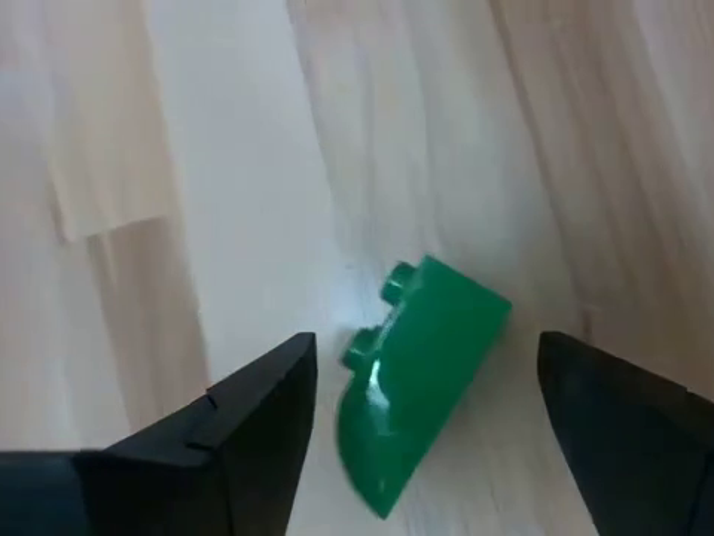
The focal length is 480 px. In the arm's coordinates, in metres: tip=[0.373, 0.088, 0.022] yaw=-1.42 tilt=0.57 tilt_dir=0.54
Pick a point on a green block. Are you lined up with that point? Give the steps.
Green block: at (414, 383)
Spot straight below the gripper: (426, 356)
Error right in the image: about -0.001 m
Error up in the image: about -0.005 m
Image right, in the arm's axes = (cos(yaw), sin(yaw)) = (cos(-1.42), sin(-1.42)) = (0.150, -0.989)
Image up, in the arm's axes = (-sin(yaw), cos(yaw)) = (0.989, 0.150)
Move = error right * image right + error up * image up = -0.001 * (0.150, -0.989) + (-0.005) * (0.989, 0.150) = (-0.005, 0.000) m
New position = tip + move = (0.373, 0.088) + (-0.005, 0.000) = (0.368, 0.088) m
Distance to move = sqrt((-0.005)^2 + 0.000^2) = 0.005 m
Lined up (within 0.02 m)? 0.005 < 0.02, so yes
